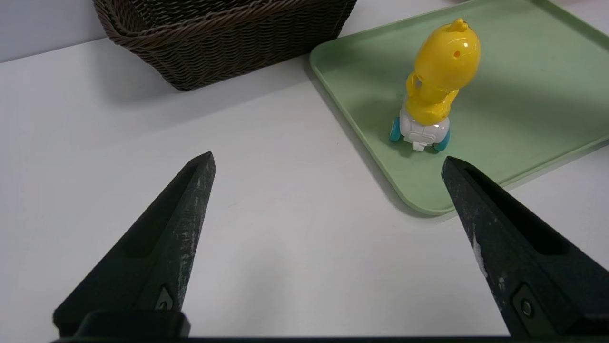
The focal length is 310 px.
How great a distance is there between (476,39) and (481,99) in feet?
0.45

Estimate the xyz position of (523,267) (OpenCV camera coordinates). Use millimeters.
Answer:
(55, 24, 76)

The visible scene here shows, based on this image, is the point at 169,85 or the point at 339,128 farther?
the point at 169,85

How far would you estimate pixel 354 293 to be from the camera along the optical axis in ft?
0.82

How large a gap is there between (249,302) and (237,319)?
0.049ft

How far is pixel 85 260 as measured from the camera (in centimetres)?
26.7

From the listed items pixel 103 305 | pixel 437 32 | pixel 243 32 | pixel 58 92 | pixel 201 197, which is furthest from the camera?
pixel 58 92

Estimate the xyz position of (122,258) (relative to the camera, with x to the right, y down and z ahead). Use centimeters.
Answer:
(-4.2, 2.0, 7.1)

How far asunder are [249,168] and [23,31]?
0.37m

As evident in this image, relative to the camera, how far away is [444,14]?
1.458ft

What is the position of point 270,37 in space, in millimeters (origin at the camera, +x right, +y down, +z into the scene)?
(-39, -156, 350)

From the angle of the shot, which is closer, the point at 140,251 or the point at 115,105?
the point at 140,251

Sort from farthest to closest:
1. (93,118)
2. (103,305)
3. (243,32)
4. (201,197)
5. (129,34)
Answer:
(93,118)
(243,32)
(129,34)
(201,197)
(103,305)

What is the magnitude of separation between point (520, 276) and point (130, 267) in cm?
9.5

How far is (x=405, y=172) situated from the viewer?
1.006 feet

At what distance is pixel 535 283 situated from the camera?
7.2 centimetres

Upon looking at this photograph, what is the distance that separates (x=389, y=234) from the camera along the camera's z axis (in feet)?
0.90

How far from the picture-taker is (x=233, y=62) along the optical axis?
36.4 centimetres

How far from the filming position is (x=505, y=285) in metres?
0.09

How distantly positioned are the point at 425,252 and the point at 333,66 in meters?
0.25

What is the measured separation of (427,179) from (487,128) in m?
0.10

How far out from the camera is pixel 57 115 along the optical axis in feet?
1.19

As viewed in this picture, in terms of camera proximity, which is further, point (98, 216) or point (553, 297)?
point (98, 216)
